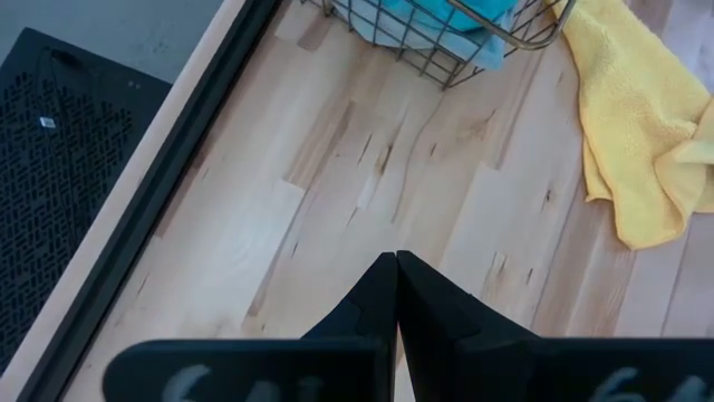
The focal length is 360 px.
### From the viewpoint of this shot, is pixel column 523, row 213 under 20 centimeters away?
Nope

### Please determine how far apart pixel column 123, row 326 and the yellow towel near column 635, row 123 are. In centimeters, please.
48.2 centimeters

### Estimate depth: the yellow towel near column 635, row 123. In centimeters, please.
34.1 centimeters

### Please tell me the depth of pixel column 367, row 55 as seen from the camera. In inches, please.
13.1 inches

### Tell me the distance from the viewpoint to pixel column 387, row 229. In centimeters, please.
31.3 centimeters

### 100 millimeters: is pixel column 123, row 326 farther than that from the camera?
Yep

